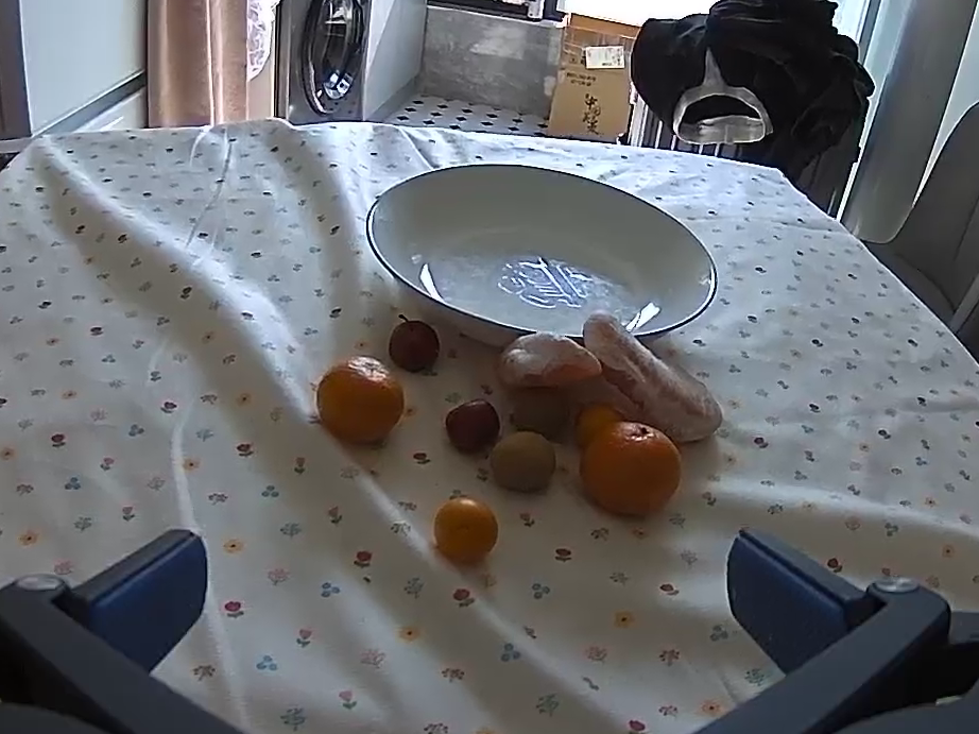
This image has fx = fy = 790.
Question: If the dark fruit near column 470, row 424 got shoved toward the small orange near column 630, row 466, would it move to the right from the camera's view?
Answer: Yes.

Question: If a divider were set up midway between the small orange near column 630, row 466 and the dark fruit near column 470, row 424, which compartment would the dark fruit near column 470, row 424 end up in, from the camera's view: right or left?
Answer: Left.

